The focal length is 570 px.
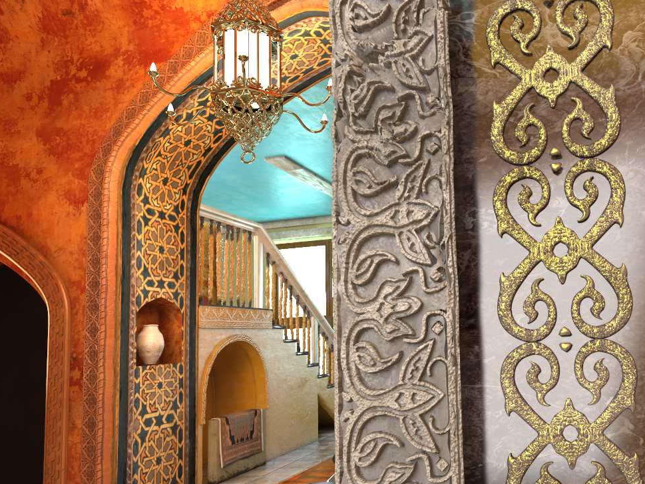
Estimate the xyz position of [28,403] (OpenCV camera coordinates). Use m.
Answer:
(-3.06, 1.77, 6.93)

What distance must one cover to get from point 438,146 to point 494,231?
0.20m

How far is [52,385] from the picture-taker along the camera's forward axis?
5691 mm

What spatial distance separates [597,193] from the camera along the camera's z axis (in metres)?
0.99

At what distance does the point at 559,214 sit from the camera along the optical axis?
3.34ft

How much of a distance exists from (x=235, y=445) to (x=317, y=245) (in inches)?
289

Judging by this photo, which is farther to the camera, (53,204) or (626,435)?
(53,204)

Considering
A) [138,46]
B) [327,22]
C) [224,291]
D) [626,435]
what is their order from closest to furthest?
[626,435] < [327,22] < [138,46] < [224,291]

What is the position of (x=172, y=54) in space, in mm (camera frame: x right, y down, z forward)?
(-1325, -1683, 5755)

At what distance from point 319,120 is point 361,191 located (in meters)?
7.02

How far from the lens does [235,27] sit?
13.3 feet

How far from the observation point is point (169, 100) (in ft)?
18.7

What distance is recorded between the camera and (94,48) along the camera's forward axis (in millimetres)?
6109

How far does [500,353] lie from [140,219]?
538 cm

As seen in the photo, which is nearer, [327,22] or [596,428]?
[596,428]

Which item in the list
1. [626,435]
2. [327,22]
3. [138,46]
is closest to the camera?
[626,435]

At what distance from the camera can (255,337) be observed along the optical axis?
756 centimetres

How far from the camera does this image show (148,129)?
5.85m

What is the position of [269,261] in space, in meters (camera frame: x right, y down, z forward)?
(-0.70, 0.29, 8.37)

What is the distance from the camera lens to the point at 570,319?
0.98 meters

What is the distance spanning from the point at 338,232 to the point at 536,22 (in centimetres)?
56

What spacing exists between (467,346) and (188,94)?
5.21m

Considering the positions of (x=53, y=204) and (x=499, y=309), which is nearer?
(x=499, y=309)
